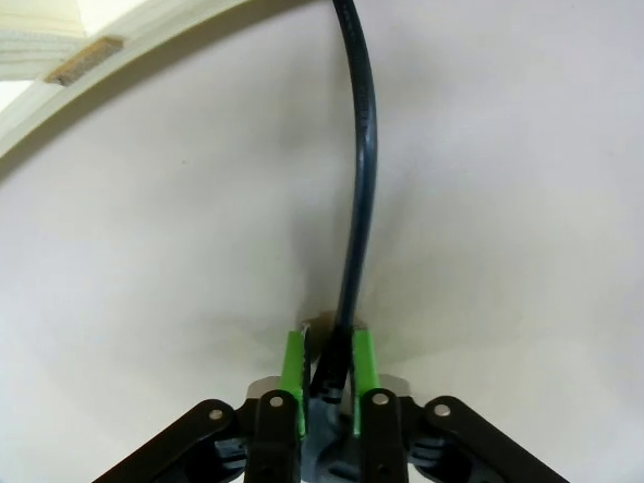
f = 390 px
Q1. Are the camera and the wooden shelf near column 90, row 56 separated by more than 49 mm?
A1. Yes.

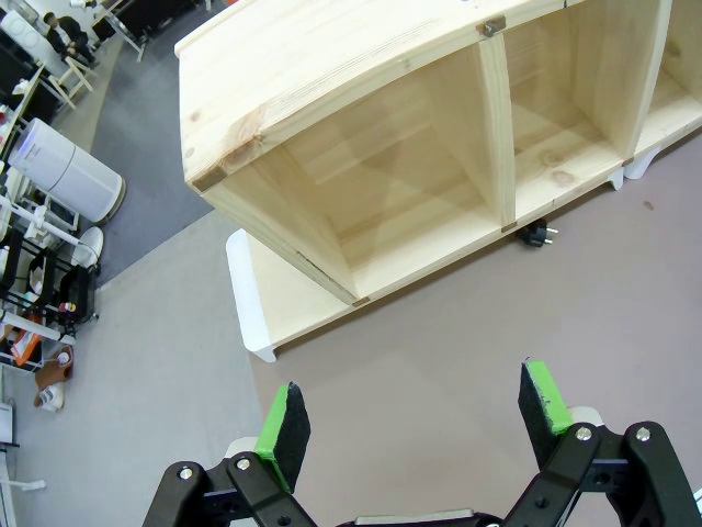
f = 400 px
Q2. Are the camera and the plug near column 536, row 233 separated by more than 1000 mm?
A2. No.

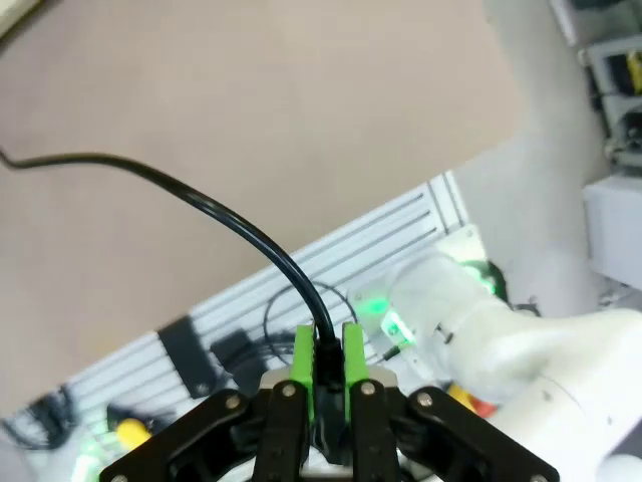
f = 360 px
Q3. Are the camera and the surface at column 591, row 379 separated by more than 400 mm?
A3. No.

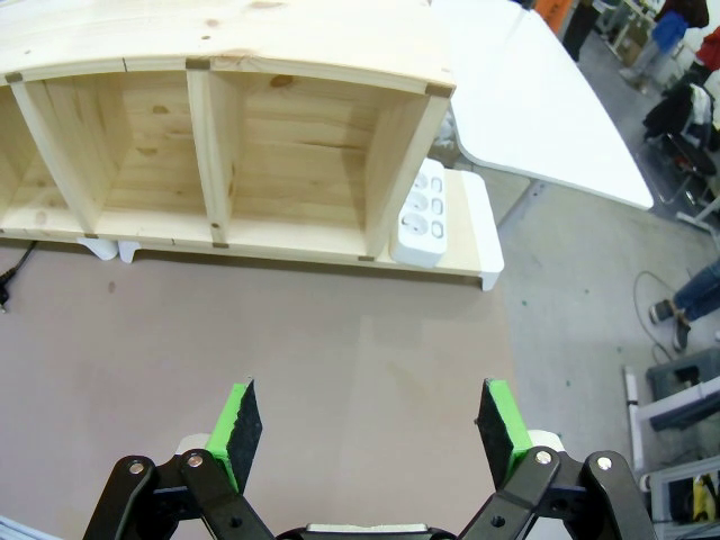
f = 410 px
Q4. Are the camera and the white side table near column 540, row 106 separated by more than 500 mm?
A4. Yes.

